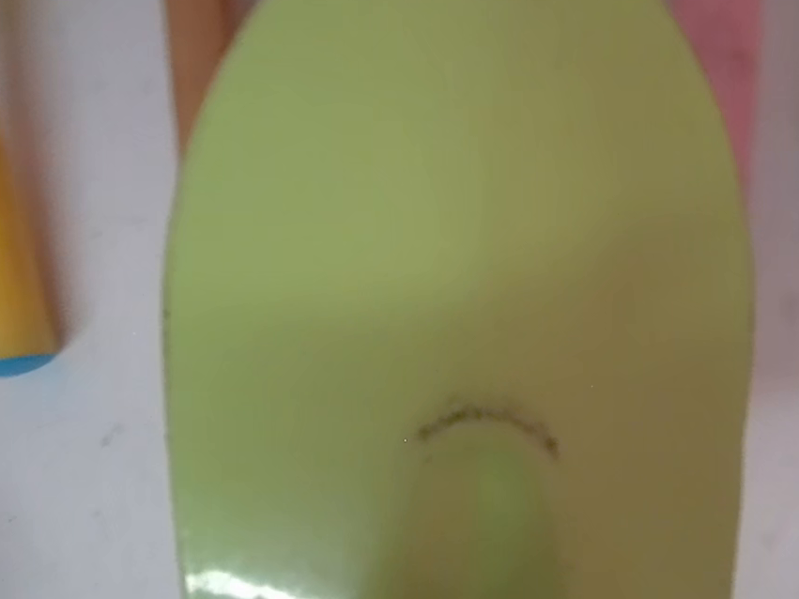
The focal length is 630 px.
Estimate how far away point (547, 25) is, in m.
0.075
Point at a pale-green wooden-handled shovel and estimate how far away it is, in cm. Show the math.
Location: (462, 259)
Opposite edges: (164, 323), (754, 323)
Apparent size = 754 - 164 = 590 px
Actual size ≈ 7.5 cm
Depth = focal length · actual size / apparent size = 630 · 7.5 / 590 = 8.0 cm
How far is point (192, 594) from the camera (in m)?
0.083
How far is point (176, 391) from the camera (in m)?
0.081
